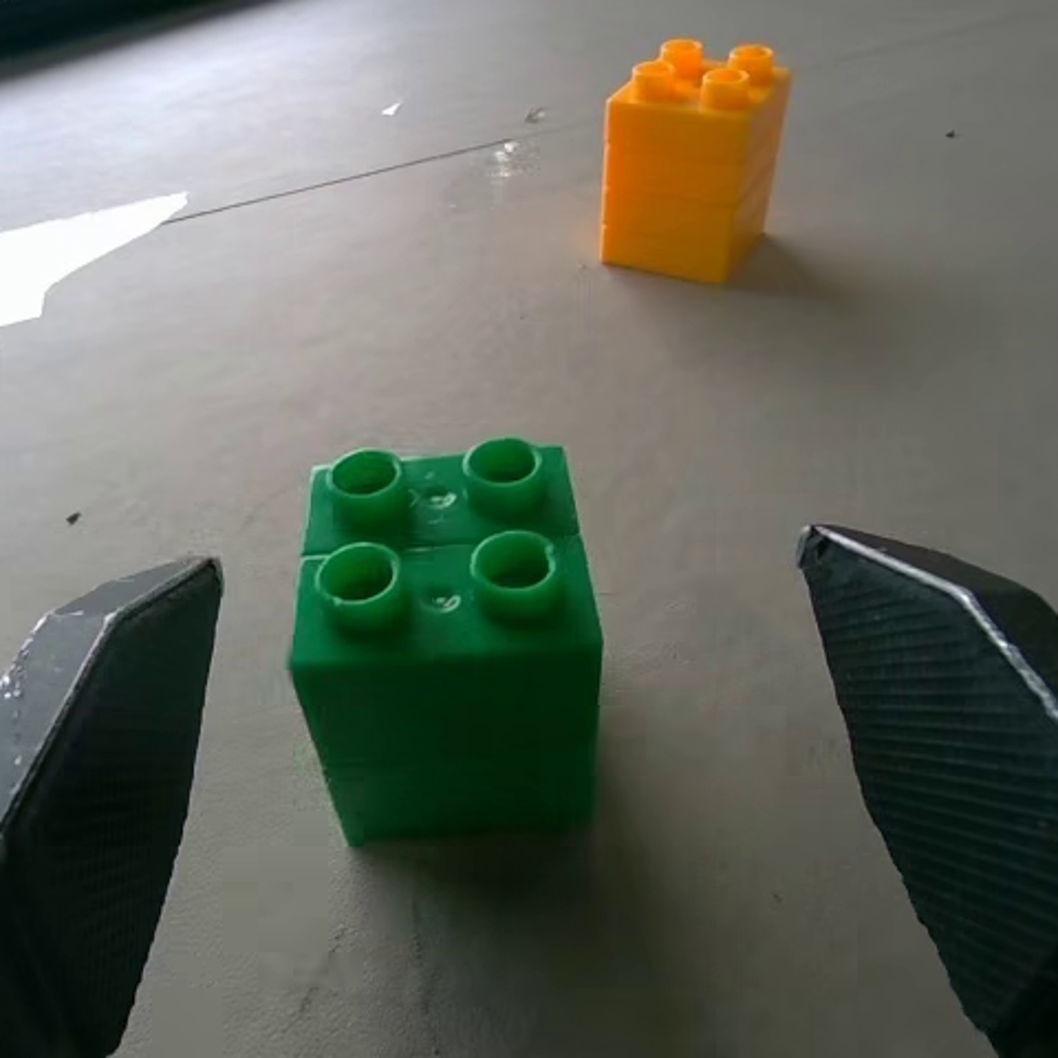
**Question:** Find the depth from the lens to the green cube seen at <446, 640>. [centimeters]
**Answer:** 9.0

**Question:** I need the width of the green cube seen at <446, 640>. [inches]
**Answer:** 1.2

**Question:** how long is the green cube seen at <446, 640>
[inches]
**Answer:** 1.8

